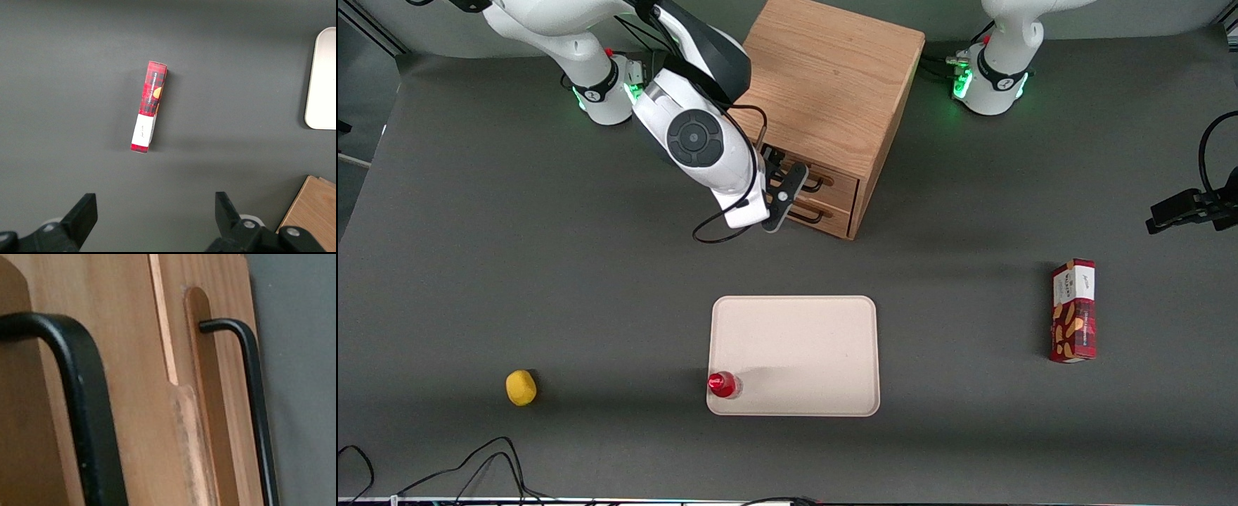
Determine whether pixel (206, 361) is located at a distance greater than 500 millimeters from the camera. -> No
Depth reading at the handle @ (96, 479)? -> 132 millimeters
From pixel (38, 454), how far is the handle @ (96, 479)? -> 31 millimeters
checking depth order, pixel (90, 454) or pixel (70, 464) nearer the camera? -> Pixel (90, 454)
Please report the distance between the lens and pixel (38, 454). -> 155 millimeters
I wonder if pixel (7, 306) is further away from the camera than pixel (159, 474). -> No
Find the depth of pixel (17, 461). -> 147 millimeters
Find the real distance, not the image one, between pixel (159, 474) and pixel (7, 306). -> 110 millimeters
